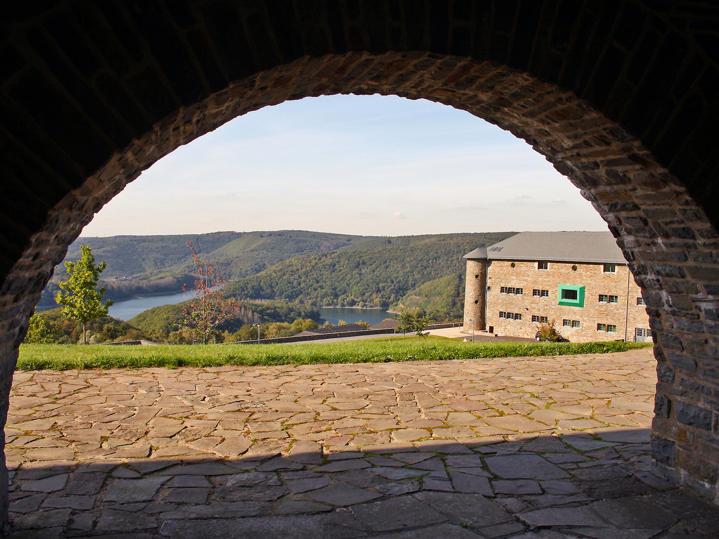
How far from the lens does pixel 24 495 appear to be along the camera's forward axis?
10.1ft

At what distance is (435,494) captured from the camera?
324cm

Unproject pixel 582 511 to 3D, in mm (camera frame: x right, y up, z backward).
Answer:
(1350, -1470, -3022)

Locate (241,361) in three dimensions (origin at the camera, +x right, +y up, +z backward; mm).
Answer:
(-1763, -1374, -7376)

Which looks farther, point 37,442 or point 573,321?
point 573,321

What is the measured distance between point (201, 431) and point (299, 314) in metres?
56.9

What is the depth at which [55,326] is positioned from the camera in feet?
75.2

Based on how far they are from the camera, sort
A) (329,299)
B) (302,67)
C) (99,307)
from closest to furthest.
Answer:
(302,67)
(99,307)
(329,299)

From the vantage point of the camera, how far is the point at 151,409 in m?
4.93

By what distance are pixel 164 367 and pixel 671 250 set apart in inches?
250

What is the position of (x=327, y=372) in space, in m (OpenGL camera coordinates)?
(-0.45, -1.44, -6.91)

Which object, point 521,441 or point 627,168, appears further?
point 521,441

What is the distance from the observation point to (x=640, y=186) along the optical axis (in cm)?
277

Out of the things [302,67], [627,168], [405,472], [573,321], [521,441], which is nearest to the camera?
[302,67]

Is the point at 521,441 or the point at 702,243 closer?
the point at 702,243

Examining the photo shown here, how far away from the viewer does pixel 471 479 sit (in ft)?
11.5

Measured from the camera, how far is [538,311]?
3087 cm

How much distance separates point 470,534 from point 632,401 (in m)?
3.77

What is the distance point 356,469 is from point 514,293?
29720 millimetres

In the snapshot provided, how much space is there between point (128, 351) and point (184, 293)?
16188 mm

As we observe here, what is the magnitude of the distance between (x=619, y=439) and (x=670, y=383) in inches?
46.2

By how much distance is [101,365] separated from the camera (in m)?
6.91

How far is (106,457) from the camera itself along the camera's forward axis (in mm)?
3749
